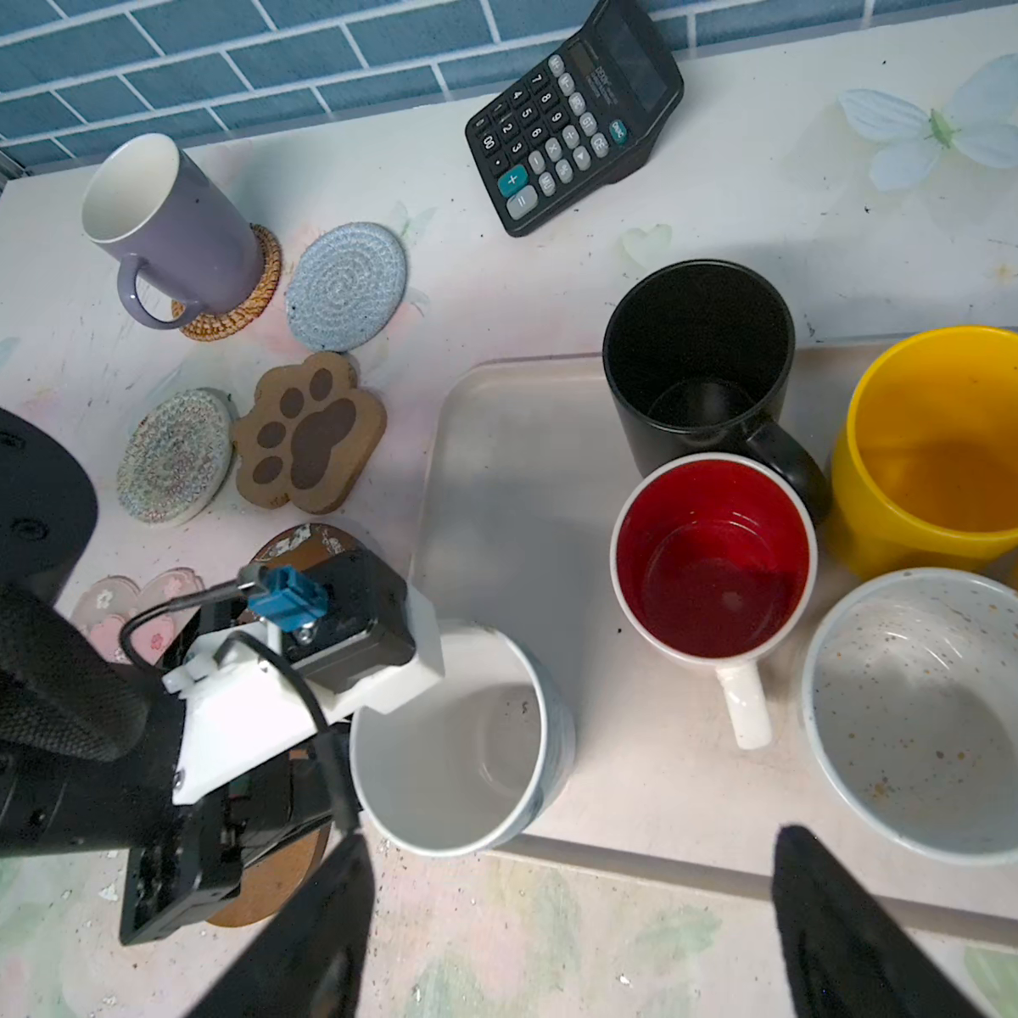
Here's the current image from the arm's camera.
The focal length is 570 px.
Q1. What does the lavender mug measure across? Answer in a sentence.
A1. It measures about 0.086 m.

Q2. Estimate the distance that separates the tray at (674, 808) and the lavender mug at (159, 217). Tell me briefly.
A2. 0.481 m

